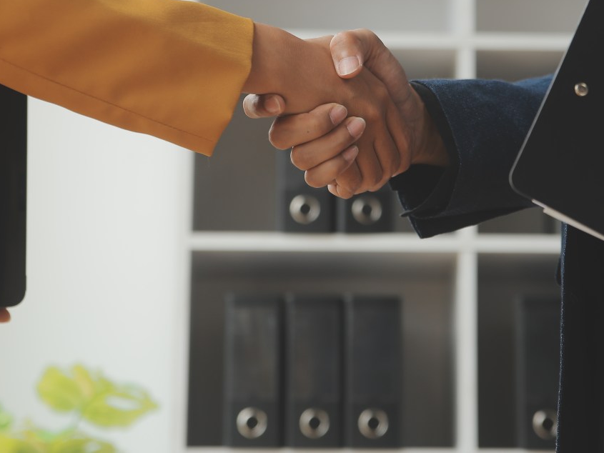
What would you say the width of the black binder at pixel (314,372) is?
Just about 8.7 cm.
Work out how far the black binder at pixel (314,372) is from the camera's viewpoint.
207.1 cm from the camera.
